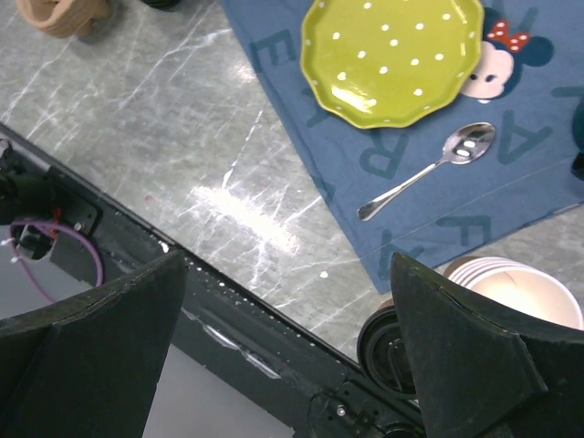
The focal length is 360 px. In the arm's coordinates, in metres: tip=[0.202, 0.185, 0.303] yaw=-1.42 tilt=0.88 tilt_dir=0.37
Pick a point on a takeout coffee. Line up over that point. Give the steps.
Takeout coffee: at (387, 351)
Spot straight below the gripper: (361, 227)
Offset right in the picture ~ 0.035 m
Offset up in the picture ~ -0.110 m
Picture right, in the arm's axes = (cos(yaw), sin(yaw)) = (cos(-1.42), sin(-1.42)) = (0.150, -0.989)
Picture up, in the arm's axes = (-sin(yaw), cos(yaw)) = (0.989, 0.150)
Move = offset right * picture right + offset up * picture up = 0.035 * (0.150, -0.989) + (-0.110) * (0.989, 0.150) = (-0.104, -0.051) m
New position = tip + move = (0.202, 0.185) + (-0.104, -0.051) = (0.098, 0.134) m
Distance to move = sqrt((-0.104)**2 + (-0.051)**2) = 0.116 m
Lined up before moving (within 0.02 m)? 0.116 >= 0.02, so no
